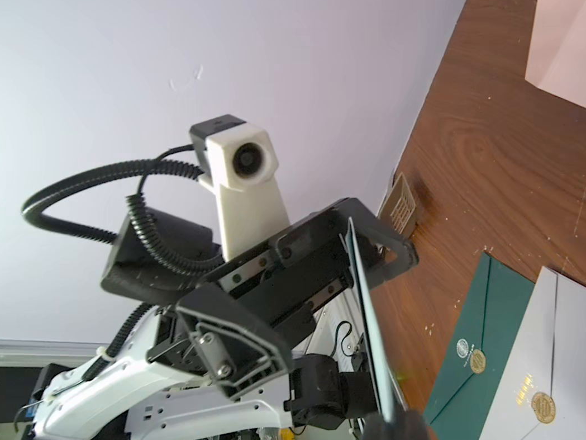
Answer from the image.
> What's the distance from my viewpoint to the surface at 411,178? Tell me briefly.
In this image, the depth of the surface at 411,178 is roughly 63.2 cm.
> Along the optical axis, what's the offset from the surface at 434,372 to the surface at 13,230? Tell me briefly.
The difference in camera distance, the surface at 13,230 minus the surface at 434,372, is 22.5 cm.
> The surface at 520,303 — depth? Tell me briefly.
The estimated depth of the surface at 520,303 from the camera is 35.5 cm.
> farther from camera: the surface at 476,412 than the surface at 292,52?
no
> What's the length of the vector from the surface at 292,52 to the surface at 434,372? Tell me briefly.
The 3D distance between the surface at 292,52 and the surface at 434,372 comes to 49.8 cm.
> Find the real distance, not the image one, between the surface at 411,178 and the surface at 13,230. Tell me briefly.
Taking depth into account, the surface at 411,178 and the surface at 13,230 are 63.3 cm apart.
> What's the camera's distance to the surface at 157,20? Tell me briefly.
From the viewpoint of this photo, the surface at 157,20 is 59.1 cm away.
